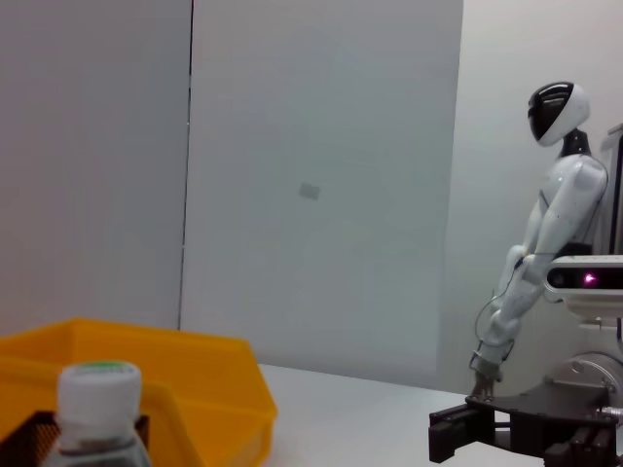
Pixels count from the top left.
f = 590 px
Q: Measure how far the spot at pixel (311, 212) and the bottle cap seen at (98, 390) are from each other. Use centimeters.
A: approximately 67.4 cm
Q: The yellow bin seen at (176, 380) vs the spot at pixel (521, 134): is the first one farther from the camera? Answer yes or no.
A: no
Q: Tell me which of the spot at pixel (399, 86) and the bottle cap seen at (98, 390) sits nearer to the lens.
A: the bottle cap seen at (98, 390)
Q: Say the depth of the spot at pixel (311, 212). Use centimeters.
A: approximately 89.1 cm
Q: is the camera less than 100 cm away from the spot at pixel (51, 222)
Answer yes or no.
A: yes
